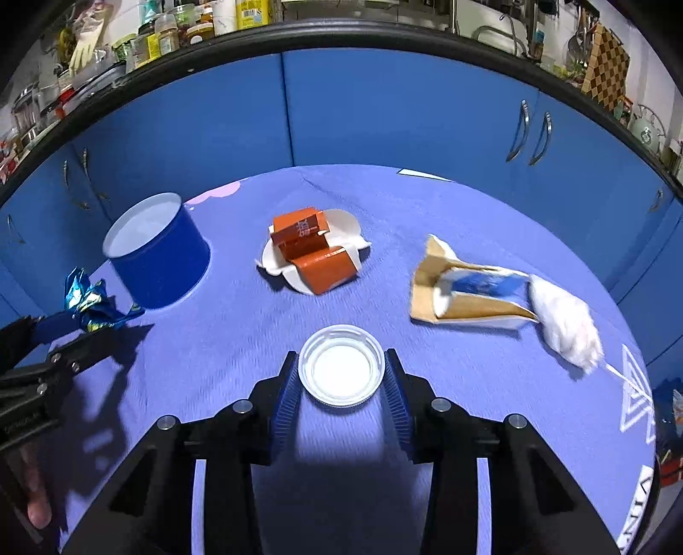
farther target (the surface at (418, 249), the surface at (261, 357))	the surface at (418, 249)
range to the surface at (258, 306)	16.1 centimetres
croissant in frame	NO
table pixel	(427, 205)
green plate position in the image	no green plate in this image
